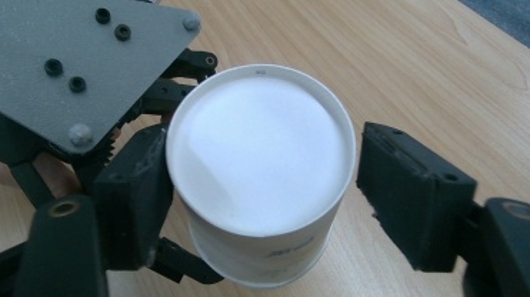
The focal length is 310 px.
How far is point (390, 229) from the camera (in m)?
0.082
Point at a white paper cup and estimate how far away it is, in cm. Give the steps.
Location: (262, 137)
Opposite edges: (168, 139), (339, 204)
Size in pixels = √((339 - 168)² + (204 - 139)²) = 183 px
Actual size ≈ 4.8 cm
Depth = focal length · actual size / size in pixels = 310 · 4.8 / 183 = 8.1 cm
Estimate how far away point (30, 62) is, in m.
0.079
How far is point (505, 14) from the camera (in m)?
1.074
